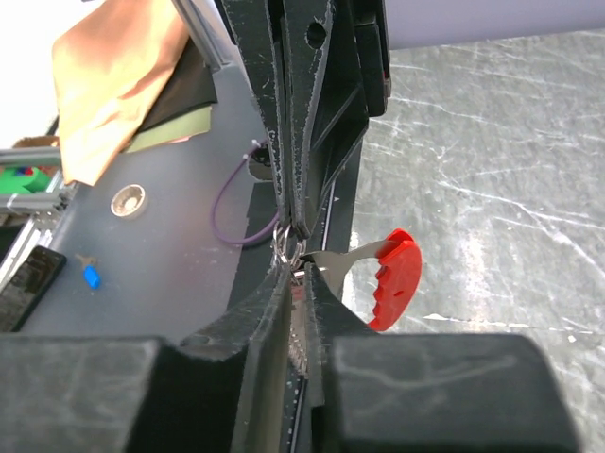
how far sideways is the curved red grip from the tool tip
Reply in plain English.
Answer:
About 5.2 cm right.
if the hand moves 4.9 cm straight ahead, does it still fall short of the curved red grip
(Y/N)
Answer:
N.
